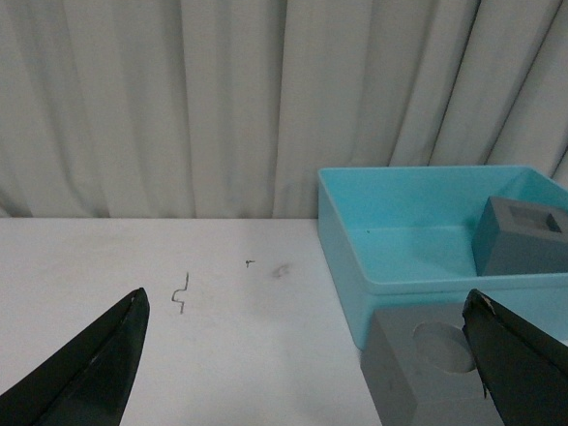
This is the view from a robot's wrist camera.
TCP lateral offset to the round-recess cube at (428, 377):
4.4 in to the right
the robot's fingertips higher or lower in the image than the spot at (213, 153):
lower
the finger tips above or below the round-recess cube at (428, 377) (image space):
above
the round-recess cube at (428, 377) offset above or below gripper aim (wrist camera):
6.9 in down
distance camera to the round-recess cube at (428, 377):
11.1 in
